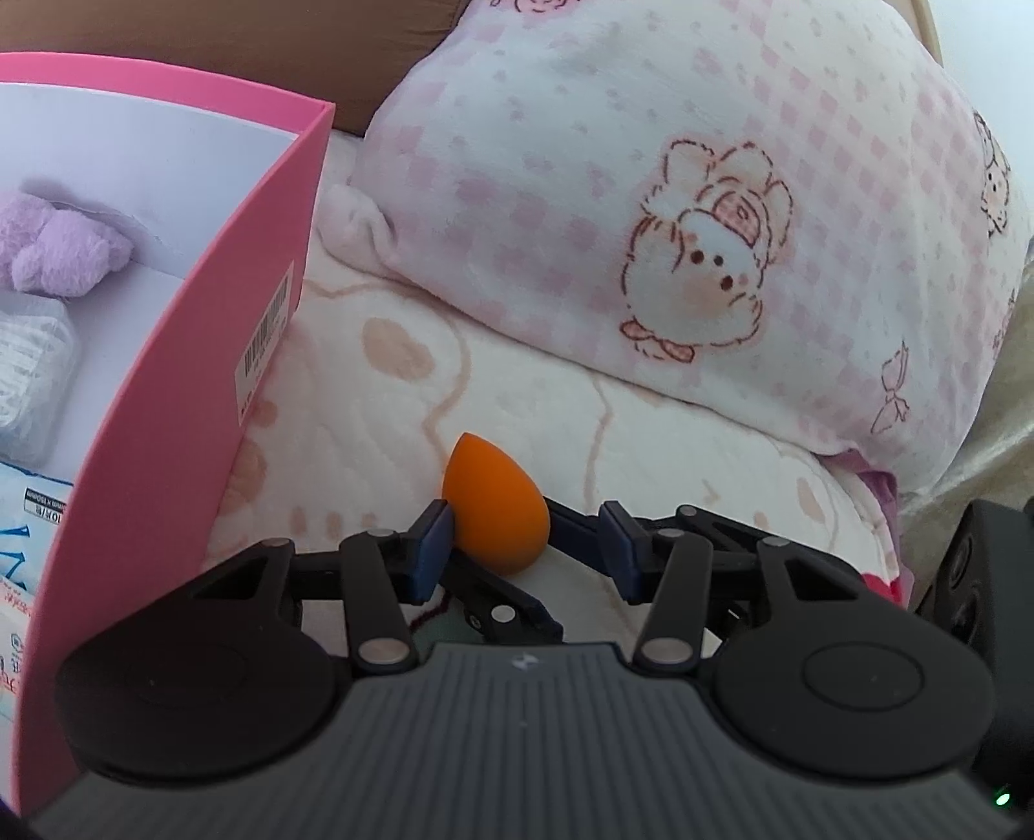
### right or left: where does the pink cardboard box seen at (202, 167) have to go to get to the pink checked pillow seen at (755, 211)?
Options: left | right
right

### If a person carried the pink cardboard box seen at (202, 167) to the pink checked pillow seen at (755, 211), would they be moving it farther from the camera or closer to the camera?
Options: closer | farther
farther

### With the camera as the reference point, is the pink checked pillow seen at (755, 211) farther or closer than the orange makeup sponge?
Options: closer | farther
farther

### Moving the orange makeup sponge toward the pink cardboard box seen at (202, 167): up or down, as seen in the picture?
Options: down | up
up

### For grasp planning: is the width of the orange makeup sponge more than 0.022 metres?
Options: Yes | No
Yes

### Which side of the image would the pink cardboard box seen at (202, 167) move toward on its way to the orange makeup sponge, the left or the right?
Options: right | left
right

